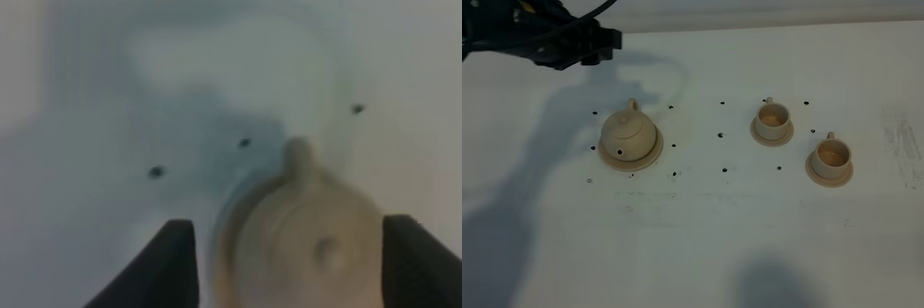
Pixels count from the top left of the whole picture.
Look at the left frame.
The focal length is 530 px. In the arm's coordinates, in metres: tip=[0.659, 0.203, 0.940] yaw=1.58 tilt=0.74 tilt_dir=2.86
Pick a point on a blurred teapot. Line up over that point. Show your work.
Blurred teapot: at (300, 246)
Spot straight below the gripper: (189, 251)
Gap right in the image ≈ 0.045 m
Gap up in the image ≈ 0.001 m
Image right, in the arm's axes = (cos(yaw), sin(yaw)) = (cos(1.58), sin(1.58)) = (-0.009, 1.000)
Image up, in the arm's axes = (-sin(yaw), cos(yaw)) = (-1.000, -0.009)
Move = gap right × image right + gap up × image up = 0.045 × (-0.009, 1.000) + 0.001 × (-1.000, -0.009) = (-0.001, 0.045) m
New position = tip + move = (0.659, 0.203) + (-0.001, 0.045) = (0.658, 0.248) m
Length of the move = √((-0.001)² + 0.045²) = 0.045 m
Already lined up (within 0.02 m)? 0.045 ≥ 0.02, so no
